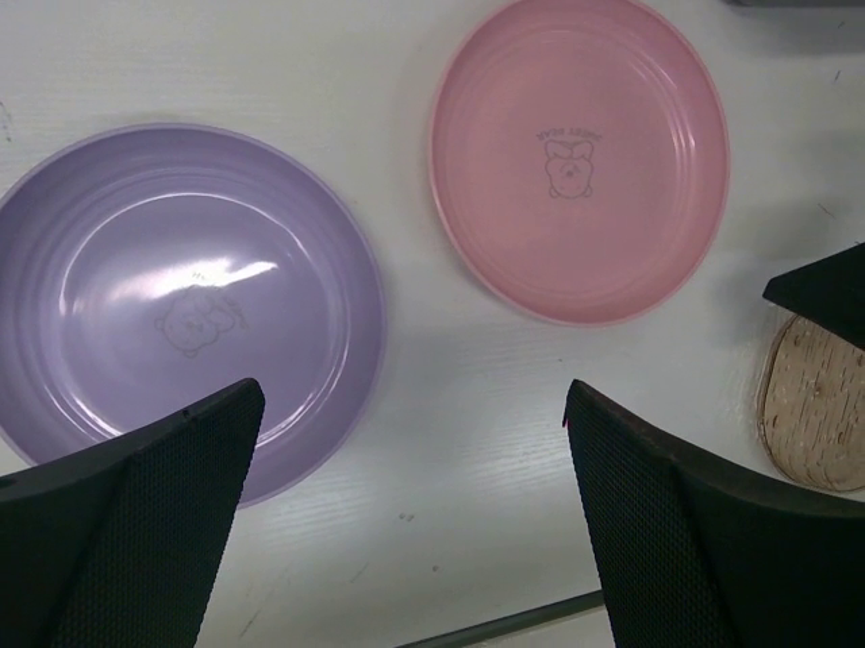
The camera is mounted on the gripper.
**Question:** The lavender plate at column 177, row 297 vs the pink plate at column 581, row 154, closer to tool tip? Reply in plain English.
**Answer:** The lavender plate is closer.

